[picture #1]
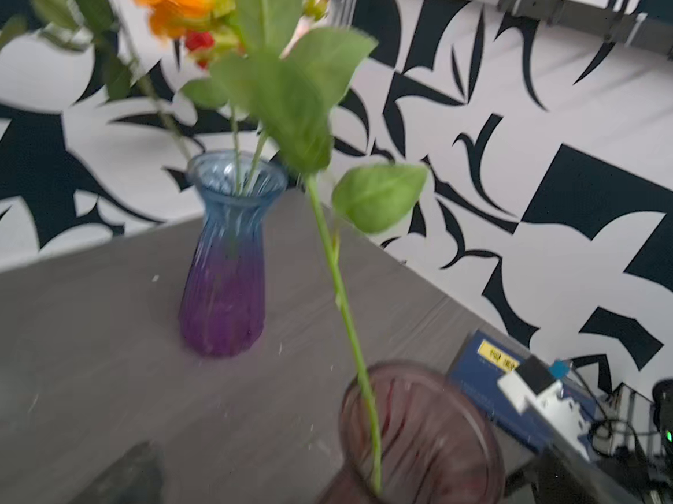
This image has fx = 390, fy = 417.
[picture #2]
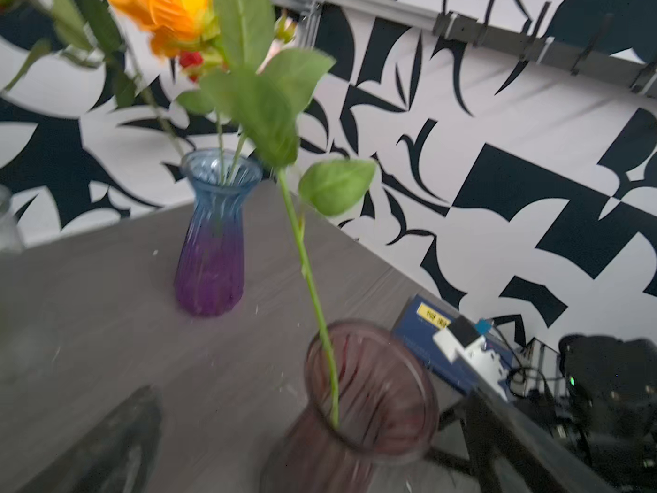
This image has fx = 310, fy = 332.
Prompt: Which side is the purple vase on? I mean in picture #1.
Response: left

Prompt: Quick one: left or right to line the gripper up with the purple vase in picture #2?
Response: left

